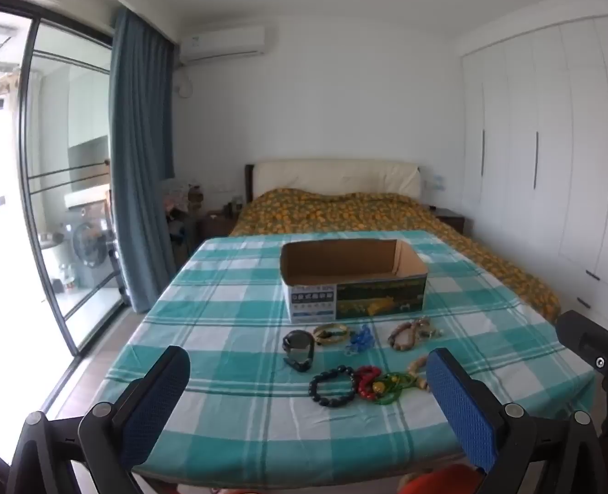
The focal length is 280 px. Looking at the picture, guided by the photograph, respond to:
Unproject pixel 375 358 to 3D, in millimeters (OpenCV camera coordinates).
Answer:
(113, 173, 410)

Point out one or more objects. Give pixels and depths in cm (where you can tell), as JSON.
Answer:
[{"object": "bed", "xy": [355, 213], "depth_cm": 237.0}, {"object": "glass sliding door", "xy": [66, 194]}, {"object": "blue curtain", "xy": [139, 149], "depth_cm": 169.0}]

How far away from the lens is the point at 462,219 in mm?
2600

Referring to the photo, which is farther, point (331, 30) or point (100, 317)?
point (331, 30)

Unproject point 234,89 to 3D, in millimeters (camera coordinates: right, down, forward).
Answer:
(-675, -1563, 2421)

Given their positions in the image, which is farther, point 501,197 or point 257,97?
point 257,97

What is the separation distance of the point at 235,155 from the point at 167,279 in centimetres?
136.8

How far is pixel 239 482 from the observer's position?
0.737 ft

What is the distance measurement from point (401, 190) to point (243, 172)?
5.128ft

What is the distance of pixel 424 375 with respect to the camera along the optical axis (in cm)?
36.1

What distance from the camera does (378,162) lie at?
2587 mm

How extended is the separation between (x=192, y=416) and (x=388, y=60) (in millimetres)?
3141

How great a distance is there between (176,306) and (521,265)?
253.7 cm

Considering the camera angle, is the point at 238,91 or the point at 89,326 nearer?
the point at 89,326

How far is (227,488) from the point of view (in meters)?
0.23

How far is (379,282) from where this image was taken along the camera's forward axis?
49.3cm

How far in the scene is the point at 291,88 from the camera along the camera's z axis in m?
2.45

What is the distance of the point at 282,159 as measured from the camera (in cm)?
263.5
